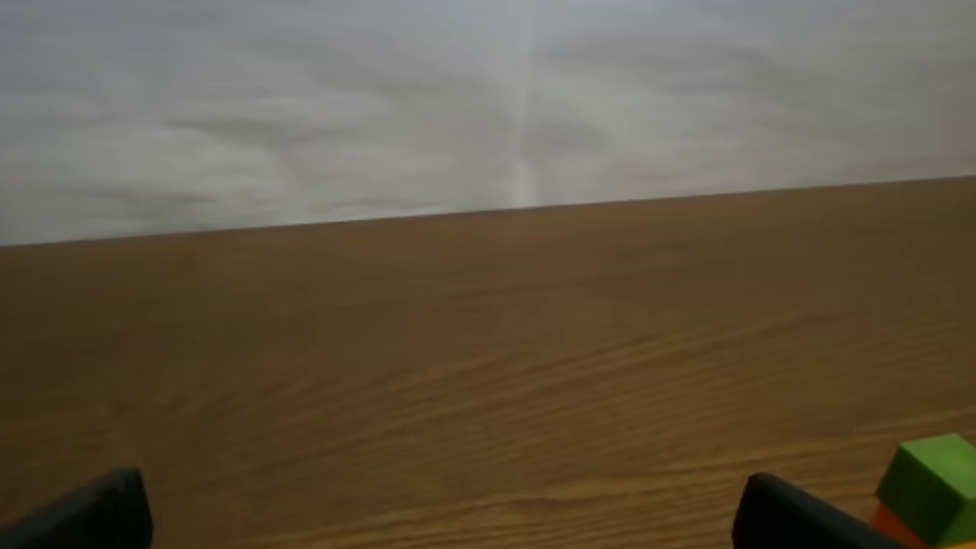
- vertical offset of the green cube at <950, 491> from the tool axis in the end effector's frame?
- Down by 0.086 m.
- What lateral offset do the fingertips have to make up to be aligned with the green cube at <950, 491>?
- Right by 0.176 m.
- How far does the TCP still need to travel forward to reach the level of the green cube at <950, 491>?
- 0.099 m.
